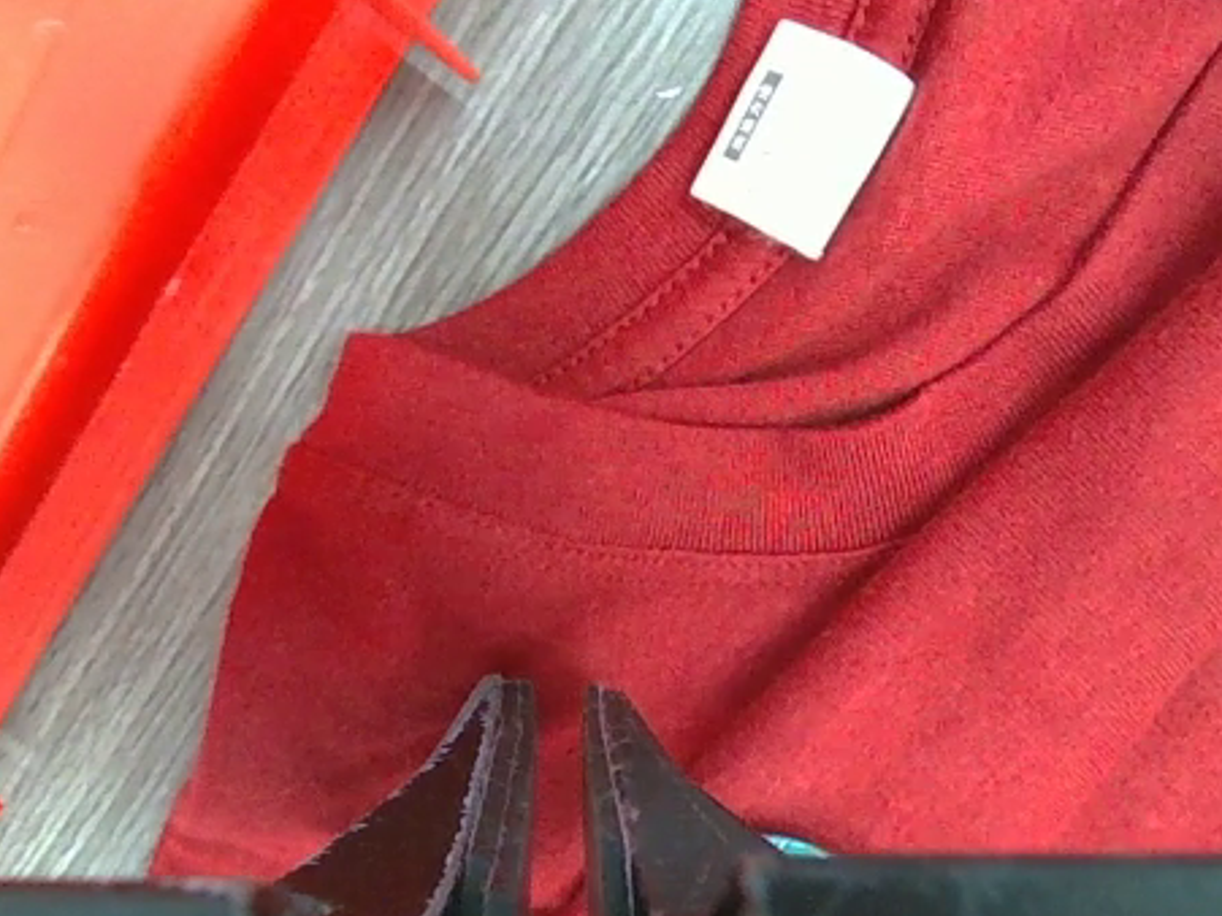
**Would you mind estimating how wide the white label is, in inches?**
0.8 inches

**Looking at this photo, what's the depth of the white label, in inches?**
5.5 inches

